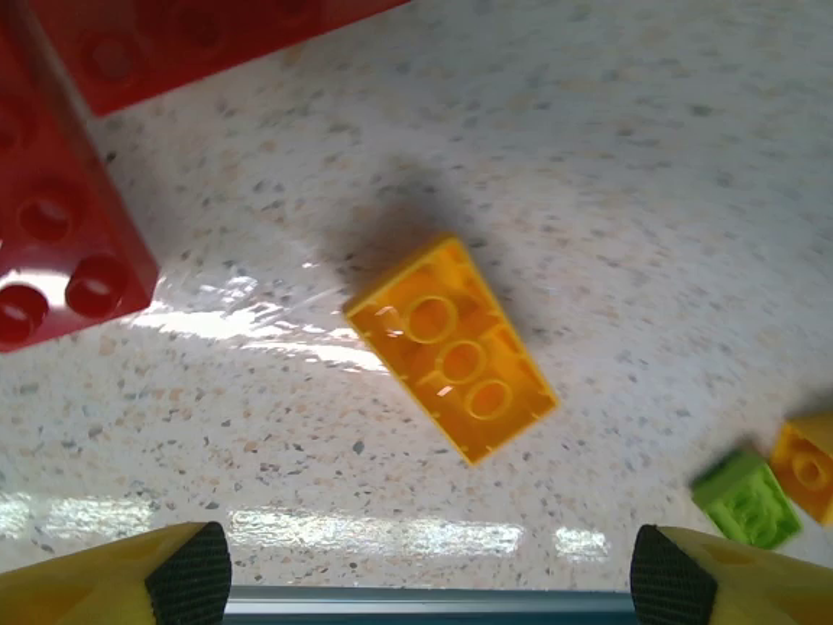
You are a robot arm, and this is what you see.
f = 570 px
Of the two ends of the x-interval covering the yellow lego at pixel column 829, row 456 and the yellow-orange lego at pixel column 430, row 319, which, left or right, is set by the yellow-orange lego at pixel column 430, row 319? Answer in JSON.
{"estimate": "left"}
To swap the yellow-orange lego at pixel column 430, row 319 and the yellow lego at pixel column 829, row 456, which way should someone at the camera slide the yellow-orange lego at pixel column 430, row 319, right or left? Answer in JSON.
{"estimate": "right"}
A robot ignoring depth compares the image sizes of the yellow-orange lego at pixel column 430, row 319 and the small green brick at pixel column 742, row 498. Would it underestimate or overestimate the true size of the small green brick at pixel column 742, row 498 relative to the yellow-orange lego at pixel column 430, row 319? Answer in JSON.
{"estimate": "underestimate"}
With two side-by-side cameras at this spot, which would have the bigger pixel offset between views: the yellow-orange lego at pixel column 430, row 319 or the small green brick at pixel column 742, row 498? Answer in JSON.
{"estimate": "the yellow-orange lego"}
